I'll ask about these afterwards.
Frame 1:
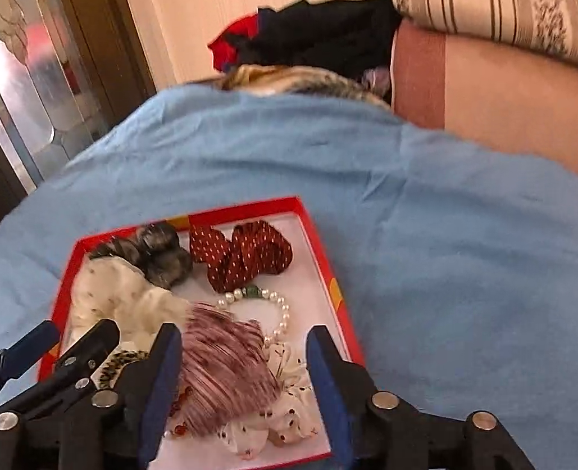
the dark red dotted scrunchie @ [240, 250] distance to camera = 307 mm
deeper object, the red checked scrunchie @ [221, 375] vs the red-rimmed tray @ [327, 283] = the red-rimmed tray
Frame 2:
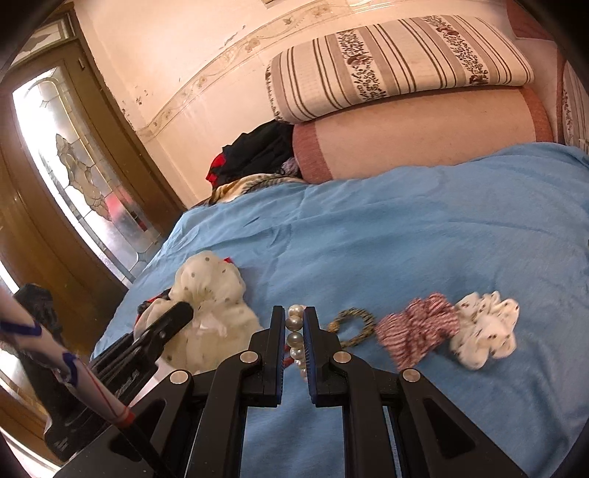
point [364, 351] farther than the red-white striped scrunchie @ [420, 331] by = 48 mm
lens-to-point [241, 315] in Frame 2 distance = 179 mm
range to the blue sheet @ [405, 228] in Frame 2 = 310 mm
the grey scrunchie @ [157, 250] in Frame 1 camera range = 300 mm
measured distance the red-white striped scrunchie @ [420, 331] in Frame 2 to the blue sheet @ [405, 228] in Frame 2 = 190 mm
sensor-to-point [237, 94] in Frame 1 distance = 645 mm
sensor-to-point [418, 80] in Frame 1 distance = 540 mm
